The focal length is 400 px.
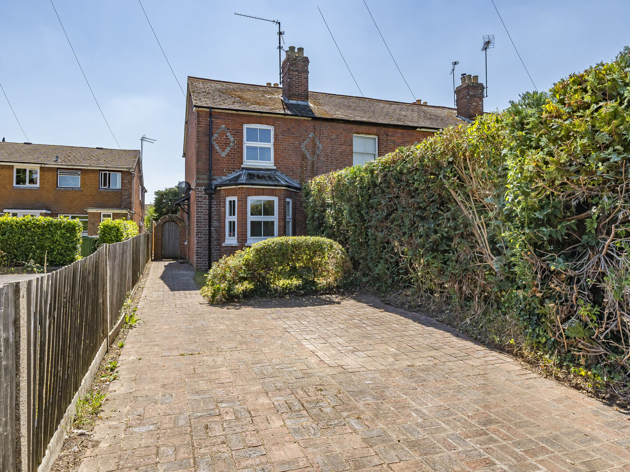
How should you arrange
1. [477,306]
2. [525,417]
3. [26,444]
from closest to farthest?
[26,444]
[525,417]
[477,306]

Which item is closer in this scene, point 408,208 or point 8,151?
point 408,208

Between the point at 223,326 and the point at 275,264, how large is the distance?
2898 mm

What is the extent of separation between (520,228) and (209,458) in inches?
168

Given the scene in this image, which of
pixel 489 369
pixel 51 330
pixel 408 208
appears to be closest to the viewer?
pixel 51 330

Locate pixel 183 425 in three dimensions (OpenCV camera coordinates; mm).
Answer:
(-1117, 1614, 3431)

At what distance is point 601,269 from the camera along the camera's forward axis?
13.4 feet

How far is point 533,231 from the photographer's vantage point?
186 inches

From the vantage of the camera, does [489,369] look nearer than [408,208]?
Yes

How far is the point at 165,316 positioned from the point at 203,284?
4.45 metres

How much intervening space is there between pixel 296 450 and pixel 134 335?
13.9 feet

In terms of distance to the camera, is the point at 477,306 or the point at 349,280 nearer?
the point at 477,306

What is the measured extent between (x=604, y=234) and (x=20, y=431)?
16.5 feet

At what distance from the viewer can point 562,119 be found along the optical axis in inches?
179

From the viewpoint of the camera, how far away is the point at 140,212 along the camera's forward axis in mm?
40681

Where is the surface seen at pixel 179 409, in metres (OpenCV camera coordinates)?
(-1.25, 1.60, 3.73)

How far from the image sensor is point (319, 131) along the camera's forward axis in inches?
662

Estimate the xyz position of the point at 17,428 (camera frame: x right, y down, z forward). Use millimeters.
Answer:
(-1618, 1045, 2186)

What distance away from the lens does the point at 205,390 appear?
417 centimetres

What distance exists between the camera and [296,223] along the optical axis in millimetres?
15527

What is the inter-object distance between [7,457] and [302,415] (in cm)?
220

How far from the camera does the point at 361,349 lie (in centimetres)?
562

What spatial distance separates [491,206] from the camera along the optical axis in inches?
232
